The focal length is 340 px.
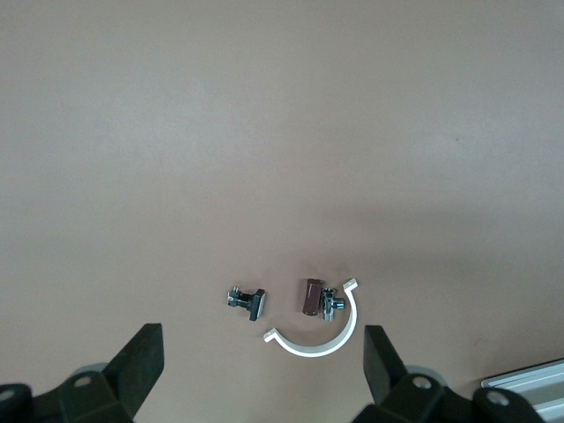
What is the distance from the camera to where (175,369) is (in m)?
0.653

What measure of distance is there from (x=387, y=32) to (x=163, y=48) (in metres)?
0.375

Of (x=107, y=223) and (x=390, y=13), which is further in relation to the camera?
(x=107, y=223)

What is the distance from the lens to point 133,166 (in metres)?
0.598

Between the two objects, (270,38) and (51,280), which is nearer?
(270,38)

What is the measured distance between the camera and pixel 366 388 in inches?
25.97

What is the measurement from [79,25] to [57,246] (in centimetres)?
38.4

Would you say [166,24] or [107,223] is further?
[107,223]

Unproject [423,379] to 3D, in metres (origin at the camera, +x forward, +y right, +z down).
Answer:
(0.105, 0.043, 0.051)

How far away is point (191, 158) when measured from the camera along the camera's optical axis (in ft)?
1.954

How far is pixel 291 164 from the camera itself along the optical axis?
0.597 metres

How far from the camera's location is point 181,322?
64.0cm

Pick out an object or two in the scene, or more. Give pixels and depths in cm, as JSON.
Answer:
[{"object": "white C-shaped clip", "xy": [324, 350], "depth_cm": 63.2}]

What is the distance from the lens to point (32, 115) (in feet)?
1.917

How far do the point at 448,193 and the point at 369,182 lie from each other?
0.471 feet

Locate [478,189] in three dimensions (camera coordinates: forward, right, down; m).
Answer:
(0.604, 0.346, -0.045)

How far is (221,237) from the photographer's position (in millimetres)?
616

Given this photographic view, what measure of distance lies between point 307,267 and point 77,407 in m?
0.544
